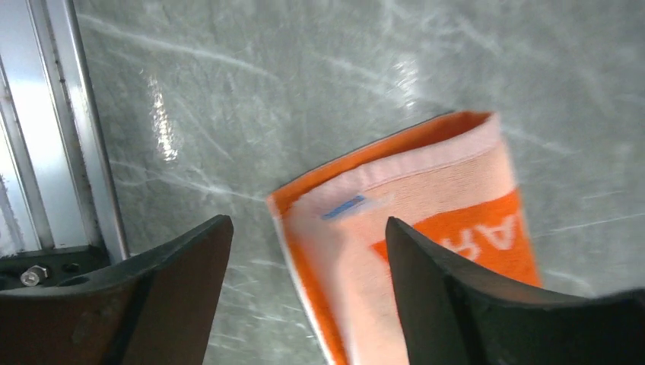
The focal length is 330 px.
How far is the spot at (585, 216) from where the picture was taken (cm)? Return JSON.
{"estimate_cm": 25.1}
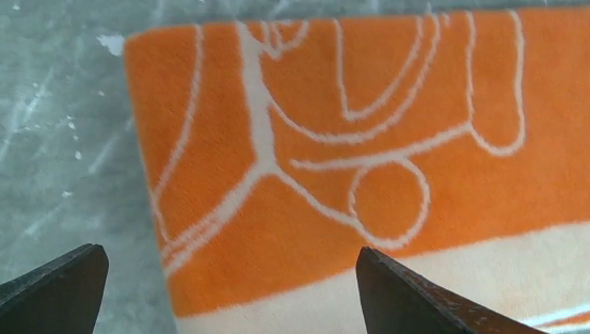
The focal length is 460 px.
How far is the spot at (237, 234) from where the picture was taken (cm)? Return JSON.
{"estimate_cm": 19.8}
